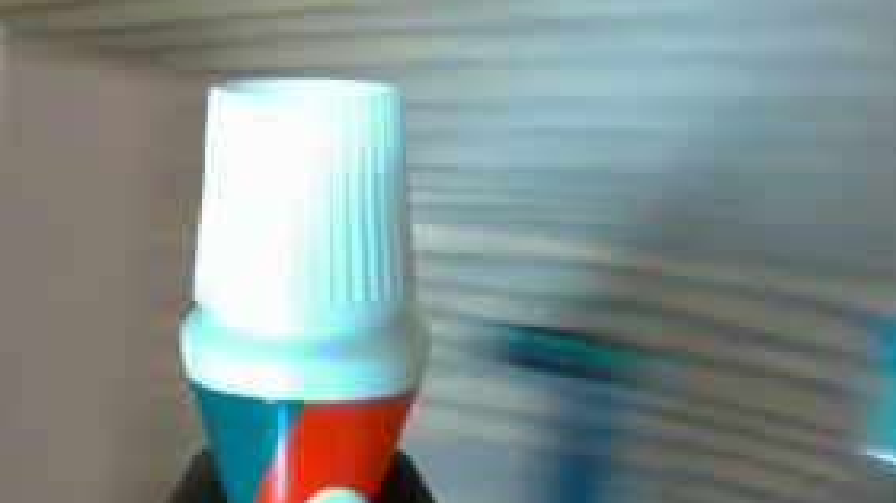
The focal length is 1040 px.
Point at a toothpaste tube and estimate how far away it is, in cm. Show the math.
Location: (308, 344)
Edge pixels: (196, 395), (414, 395)
Apparent size = 414 − 196 = 218 px
Real size ≈ 1.7 cm
Depth = focal length × real size / apparent size = 1040 × 1.7 / 218 = 8.1 cm
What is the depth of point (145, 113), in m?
0.29
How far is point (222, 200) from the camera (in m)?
0.08
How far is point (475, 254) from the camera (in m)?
0.26
